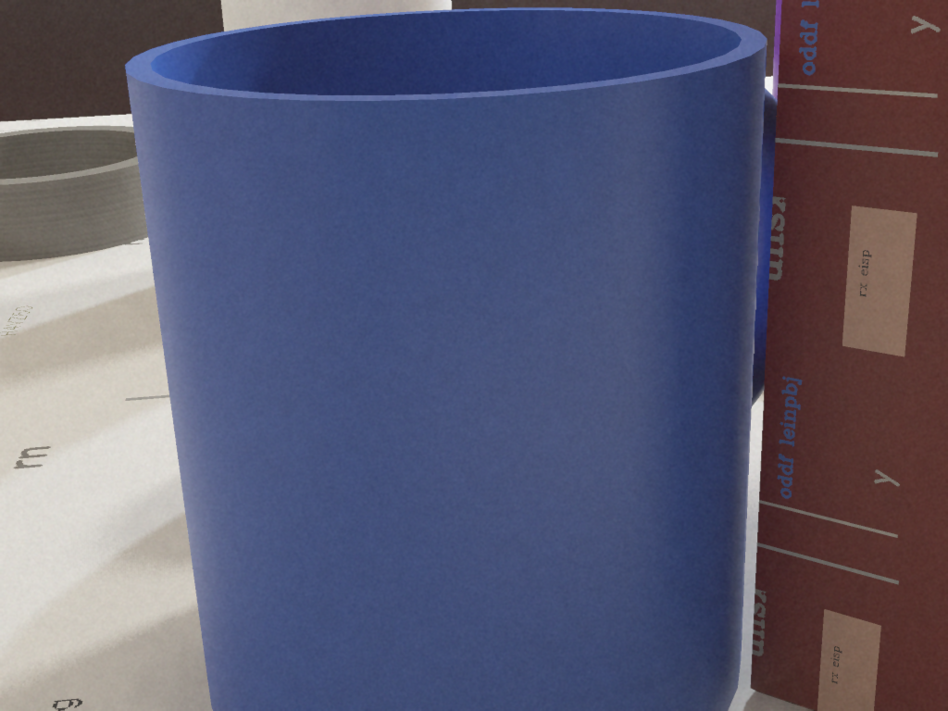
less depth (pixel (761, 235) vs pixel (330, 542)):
Pixel (330, 542)
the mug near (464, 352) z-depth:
136 mm
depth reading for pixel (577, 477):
144 mm
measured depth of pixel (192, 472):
162 mm
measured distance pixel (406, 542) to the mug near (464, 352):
24 mm
